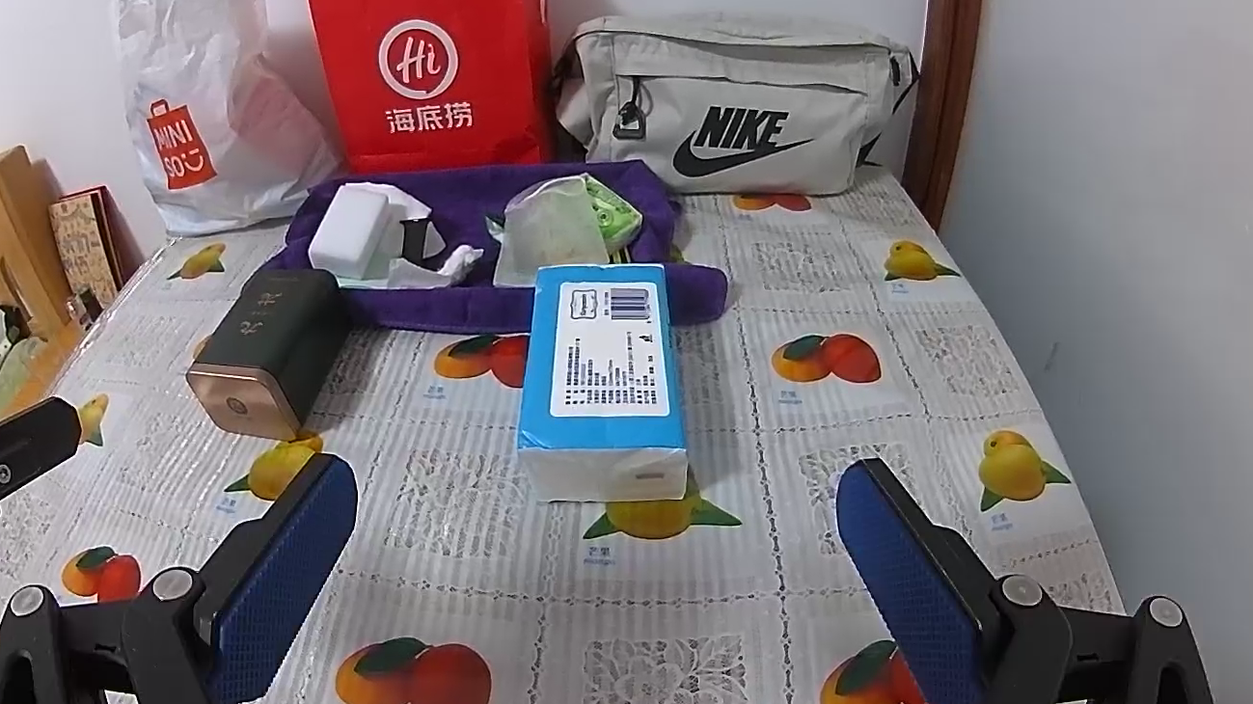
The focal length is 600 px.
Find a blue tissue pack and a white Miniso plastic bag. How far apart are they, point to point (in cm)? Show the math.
Blue tissue pack: at (598, 436), depth ≈ 30.0 cm
White Miniso plastic bag: at (229, 148), depth ≈ 51.5 cm
Gap in the image plane ≈ 44.1 cm
Depth gap = 51.5 - 30.0 = 21.5 cm
Distance = sqrt(gap in the image plane^2 + depth gap^2) = sqrt(44.1^2 + 21.5^2) = 49.1 cm
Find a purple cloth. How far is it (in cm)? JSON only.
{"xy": [459, 197], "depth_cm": 60.0}
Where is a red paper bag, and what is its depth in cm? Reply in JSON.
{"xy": [432, 36], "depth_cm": 52.8}
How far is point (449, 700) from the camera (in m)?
0.234
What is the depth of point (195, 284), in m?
0.526
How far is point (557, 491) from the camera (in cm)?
32.2
